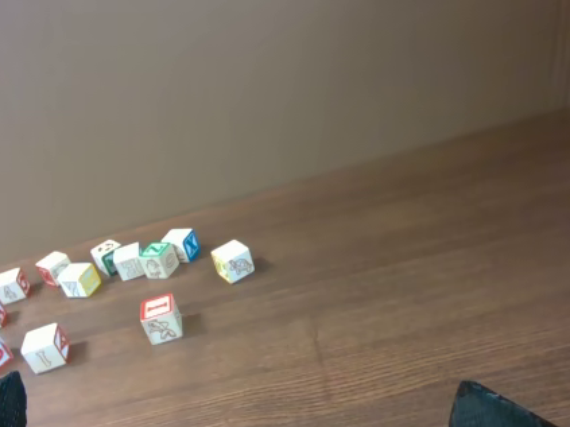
Suppose the blue-marked cube at (179,237) is pushed on its left side, camera view. Does it slide toward the baseball cube at (45,350)? no
If y grows downward from the top of the photo, does the baseball cube at (45,350) have a smaller y than the blue-marked cube at (179,237)? no
If this photo were rotated 180 degrees, which side of the blue-marked cube at (179,237) would the baseball cube at (45,350) be on: left or right? right
